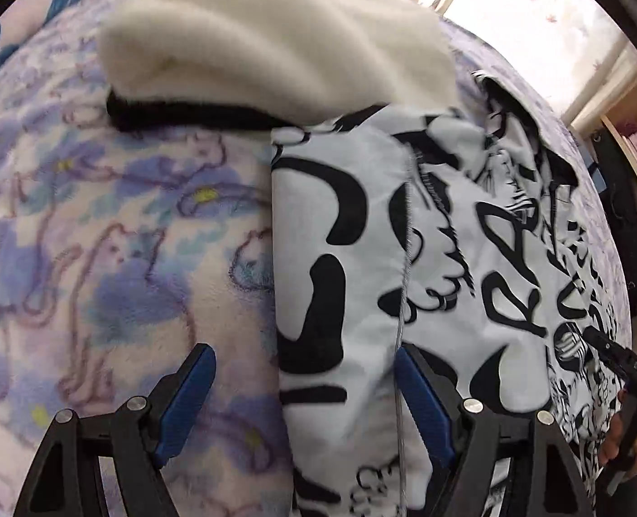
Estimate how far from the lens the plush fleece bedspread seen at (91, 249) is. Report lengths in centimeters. 11.1 centimeters.
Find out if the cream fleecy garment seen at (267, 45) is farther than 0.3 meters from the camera No.
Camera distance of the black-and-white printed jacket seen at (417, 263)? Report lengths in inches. 5.0 inches.
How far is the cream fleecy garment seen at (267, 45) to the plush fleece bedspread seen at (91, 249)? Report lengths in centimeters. 15.1 centimeters.
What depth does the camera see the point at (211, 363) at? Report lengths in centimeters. 9.5 centimeters.
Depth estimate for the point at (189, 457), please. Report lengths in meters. 0.090 meters.
